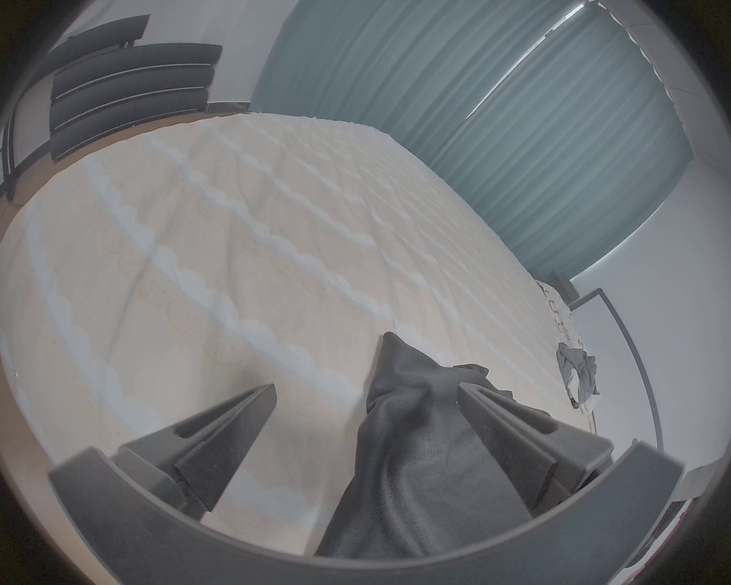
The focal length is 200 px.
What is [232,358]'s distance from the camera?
3.64 inches

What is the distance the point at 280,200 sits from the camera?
179 millimetres

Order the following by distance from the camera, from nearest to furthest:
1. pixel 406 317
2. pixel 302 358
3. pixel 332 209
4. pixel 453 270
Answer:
pixel 302 358 < pixel 406 317 < pixel 332 209 < pixel 453 270

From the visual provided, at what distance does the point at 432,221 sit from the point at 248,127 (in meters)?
0.388

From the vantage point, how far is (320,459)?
0.293 ft

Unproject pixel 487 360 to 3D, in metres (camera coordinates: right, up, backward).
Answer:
(0.175, -0.097, -0.243)

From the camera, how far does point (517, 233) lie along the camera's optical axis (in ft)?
4.323

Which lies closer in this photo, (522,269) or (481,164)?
(522,269)

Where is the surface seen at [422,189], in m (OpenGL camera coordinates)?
(0.174, 0.304, -0.534)

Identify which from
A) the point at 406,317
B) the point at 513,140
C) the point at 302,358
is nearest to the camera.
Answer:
the point at 302,358

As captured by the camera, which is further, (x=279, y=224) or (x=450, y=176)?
(x=450, y=176)

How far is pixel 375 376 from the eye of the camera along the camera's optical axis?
133 mm

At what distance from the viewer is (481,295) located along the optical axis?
34.3 centimetres

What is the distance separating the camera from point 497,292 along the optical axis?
1.372ft

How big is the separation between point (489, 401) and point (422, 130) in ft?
5.261

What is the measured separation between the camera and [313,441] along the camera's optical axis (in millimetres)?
94

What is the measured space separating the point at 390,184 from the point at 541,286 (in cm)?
155.2

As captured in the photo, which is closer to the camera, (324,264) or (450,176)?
(324,264)

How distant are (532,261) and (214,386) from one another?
2.083 m

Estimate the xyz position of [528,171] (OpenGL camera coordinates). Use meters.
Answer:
(1.171, 0.863, -1.009)

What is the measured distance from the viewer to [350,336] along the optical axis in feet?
0.478

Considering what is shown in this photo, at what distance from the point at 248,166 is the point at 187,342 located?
193 millimetres

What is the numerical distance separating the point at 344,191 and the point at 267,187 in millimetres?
116
